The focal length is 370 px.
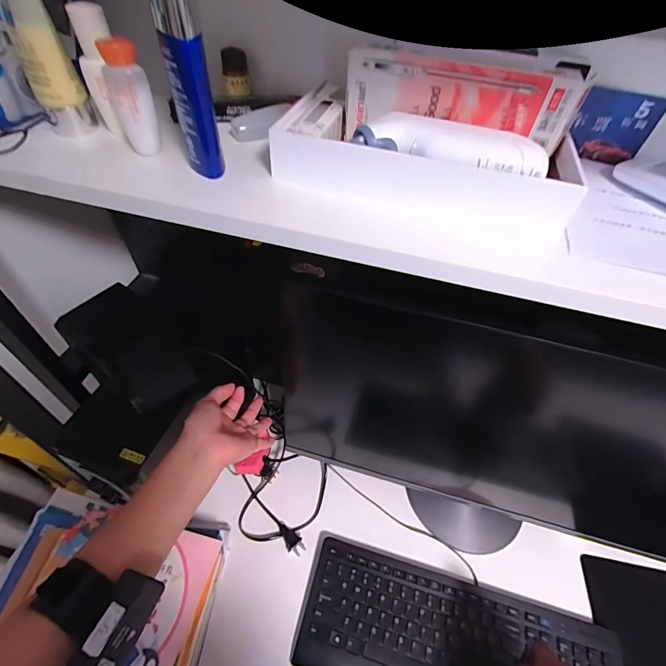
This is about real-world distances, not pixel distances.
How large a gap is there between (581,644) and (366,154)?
0.670 m

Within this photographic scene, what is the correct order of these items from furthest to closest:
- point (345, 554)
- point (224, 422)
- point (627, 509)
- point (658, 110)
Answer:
point (627, 509)
point (345, 554)
point (224, 422)
point (658, 110)

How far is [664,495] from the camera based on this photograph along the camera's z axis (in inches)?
24.03

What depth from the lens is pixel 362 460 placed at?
677 millimetres

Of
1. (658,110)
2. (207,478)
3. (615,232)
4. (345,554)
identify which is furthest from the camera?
(345,554)

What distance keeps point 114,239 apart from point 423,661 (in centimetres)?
69.4

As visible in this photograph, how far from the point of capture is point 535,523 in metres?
0.608

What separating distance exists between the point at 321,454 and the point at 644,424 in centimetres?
57.4

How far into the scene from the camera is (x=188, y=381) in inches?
18.59

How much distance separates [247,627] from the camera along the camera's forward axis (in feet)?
1.654

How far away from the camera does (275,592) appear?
20.87 inches

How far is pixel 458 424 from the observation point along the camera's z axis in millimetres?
690

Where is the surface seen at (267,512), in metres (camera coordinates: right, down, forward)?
(-0.106, 0.287, 0.599)

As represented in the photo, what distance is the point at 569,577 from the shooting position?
565 mm

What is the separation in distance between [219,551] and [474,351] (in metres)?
0.516

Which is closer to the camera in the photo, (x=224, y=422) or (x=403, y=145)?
(x=403, y=145)

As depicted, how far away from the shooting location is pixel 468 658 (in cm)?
48.5

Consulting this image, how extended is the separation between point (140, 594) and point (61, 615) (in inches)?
2.27

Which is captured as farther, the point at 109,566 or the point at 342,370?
the point at 342,370

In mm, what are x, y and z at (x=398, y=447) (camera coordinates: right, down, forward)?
(126, 219, 711)

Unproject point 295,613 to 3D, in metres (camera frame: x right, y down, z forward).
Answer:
(-0.051, 0.387, 0.519)

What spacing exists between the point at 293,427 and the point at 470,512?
0.329m

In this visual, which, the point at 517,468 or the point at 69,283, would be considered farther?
the point at 517,468
